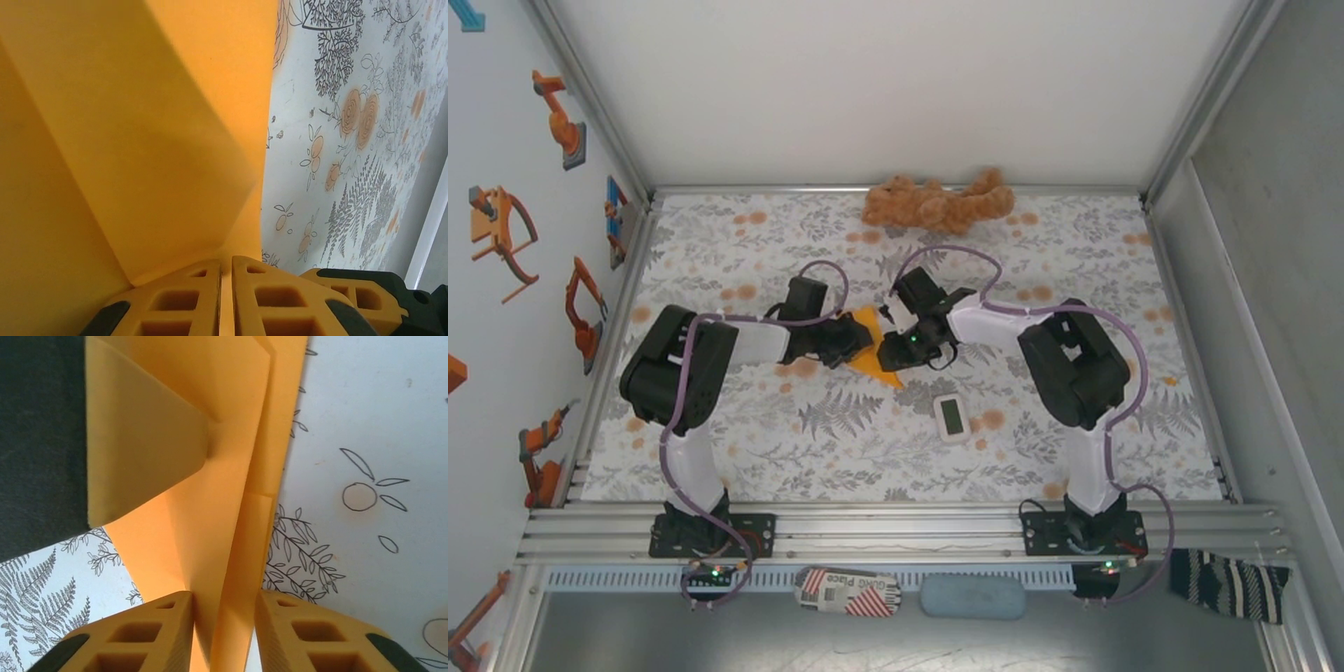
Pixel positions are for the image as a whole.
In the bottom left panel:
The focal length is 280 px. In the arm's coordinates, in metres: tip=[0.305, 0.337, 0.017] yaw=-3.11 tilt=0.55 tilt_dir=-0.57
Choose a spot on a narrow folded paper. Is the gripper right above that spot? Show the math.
Narrow folded paper: at (231, 518)
Where the gripper would land: (228, 601)
Error right in the picture ≈ 0.002 m
Error up in the picture ≈ 0.030 m
Picture right, in the arm's axes = (cos(yaw), sin(yaw)) = (cos(-3.11), sin(-3.11)) = (-1.000, -0.032)
Picture up, in the arm's axes = (-sin(yaw), cos(yaw)) = (0.032, -1.000)
Move = error right × picture right + error up × picture up = 0.002 × (-1.000, -0.032) + 0.030 × (0.032, -1.000) = (-0.001, -0.030) m
Goal = tip + move = (0.305, 0.337) + (-0.001, -0.030) = (0.304, 0.307) m
Length of the move = √((-0.001)² + (-0.030)²) = 0.030 m
Lined up (within 0.02 m)? 0.030 ≥ 0.02, so no
